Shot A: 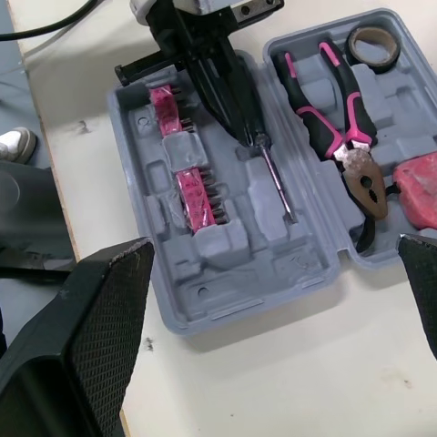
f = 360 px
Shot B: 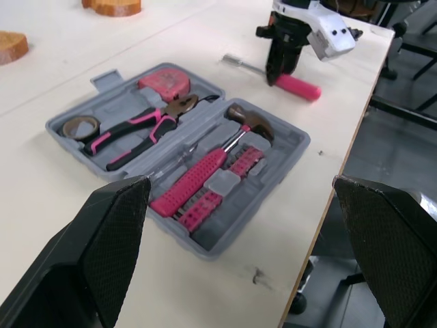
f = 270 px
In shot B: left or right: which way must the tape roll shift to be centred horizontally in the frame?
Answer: right
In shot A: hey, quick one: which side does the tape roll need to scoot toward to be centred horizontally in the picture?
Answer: left
